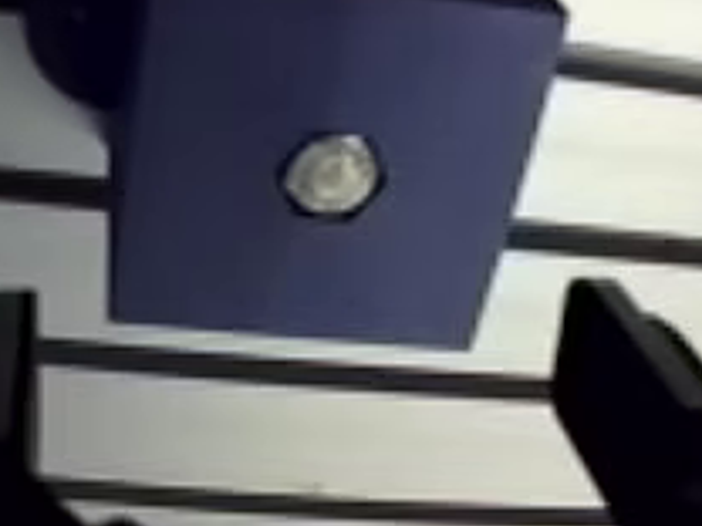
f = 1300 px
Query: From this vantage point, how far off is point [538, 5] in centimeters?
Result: Approx. 22.7 cm
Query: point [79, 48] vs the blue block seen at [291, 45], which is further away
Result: Point [79, 48]
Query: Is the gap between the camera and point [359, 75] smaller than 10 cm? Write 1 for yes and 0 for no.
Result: 0
